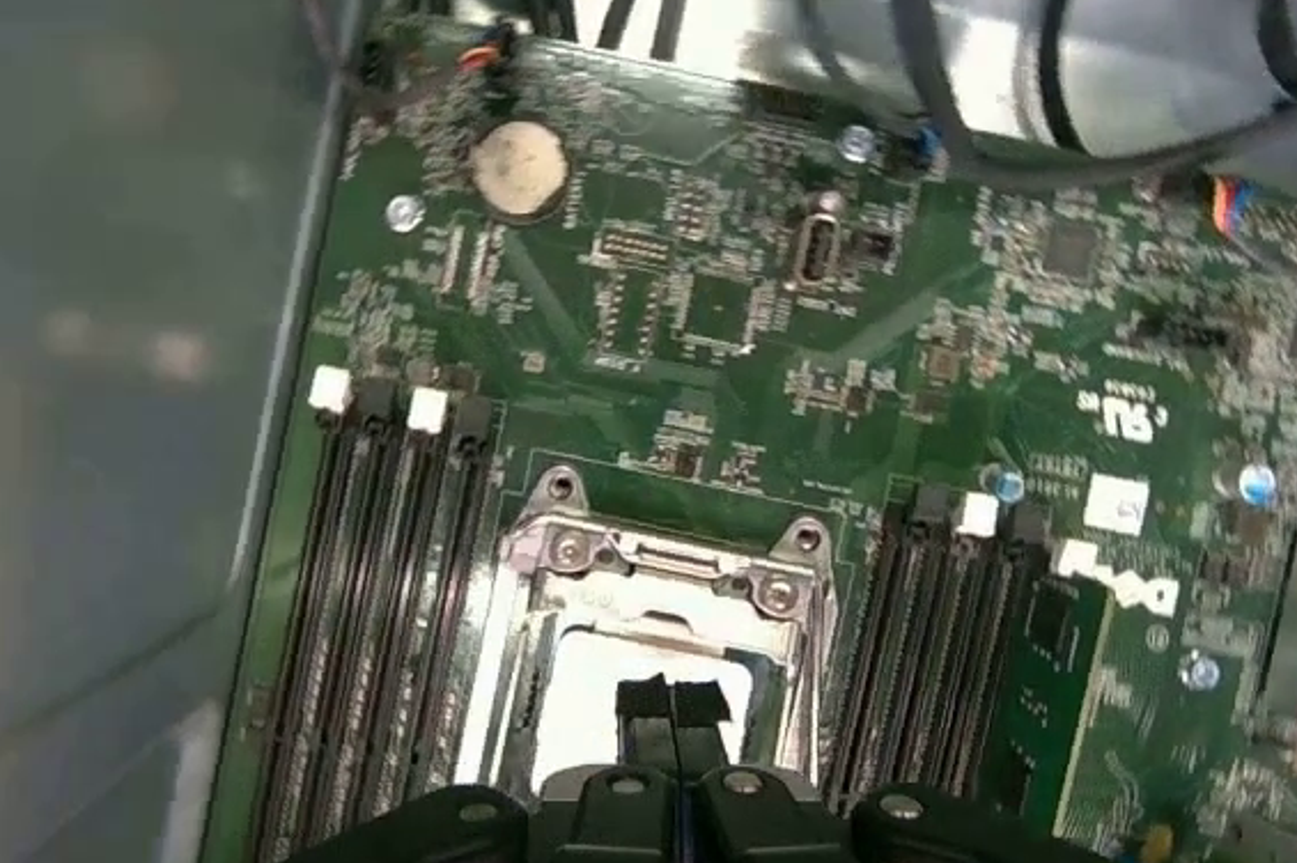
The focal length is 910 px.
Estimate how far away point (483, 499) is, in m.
0.20
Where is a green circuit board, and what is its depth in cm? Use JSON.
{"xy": [1082, 343], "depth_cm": 20.3}
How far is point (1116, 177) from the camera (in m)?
0.19
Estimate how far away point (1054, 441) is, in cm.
20.3
